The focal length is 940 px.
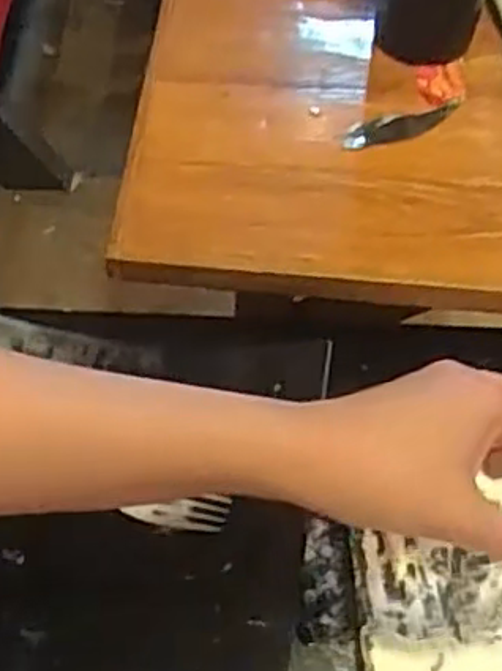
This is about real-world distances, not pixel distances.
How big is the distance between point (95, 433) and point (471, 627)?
25.4 cm

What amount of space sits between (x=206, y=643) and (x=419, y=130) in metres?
0.34

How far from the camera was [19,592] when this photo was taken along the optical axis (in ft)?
1.59

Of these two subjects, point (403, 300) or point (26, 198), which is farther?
point (26, 198)

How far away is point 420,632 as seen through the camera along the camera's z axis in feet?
1.60

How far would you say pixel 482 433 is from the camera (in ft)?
1.20

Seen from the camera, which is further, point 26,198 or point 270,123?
point 26,198

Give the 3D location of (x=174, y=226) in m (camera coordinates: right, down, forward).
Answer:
(-0.046, -0.065, 0.569)

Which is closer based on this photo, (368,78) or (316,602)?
(316,602)

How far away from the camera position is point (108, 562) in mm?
495

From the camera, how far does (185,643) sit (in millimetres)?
460

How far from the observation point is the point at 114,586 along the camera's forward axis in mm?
487

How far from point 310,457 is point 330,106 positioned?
326 mm

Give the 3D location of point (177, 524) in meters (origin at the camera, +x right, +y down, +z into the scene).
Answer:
(-0.040, 0.103, 0.504)

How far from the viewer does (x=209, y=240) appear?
0.56 m

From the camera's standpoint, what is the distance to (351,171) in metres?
0.58

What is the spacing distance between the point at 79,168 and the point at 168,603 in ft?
4.47

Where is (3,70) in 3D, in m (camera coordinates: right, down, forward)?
(-0.431, -0.460, 1.657)

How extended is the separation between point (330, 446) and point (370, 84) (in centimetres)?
34.3

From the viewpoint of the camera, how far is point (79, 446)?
13.42 inches

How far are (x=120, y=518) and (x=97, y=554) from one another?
0.082 ft

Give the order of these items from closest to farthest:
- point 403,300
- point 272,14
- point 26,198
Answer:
point 403,300
point 272,14
point 26,198

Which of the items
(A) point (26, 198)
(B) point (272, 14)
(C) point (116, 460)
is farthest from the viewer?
(A) point (26, 198)
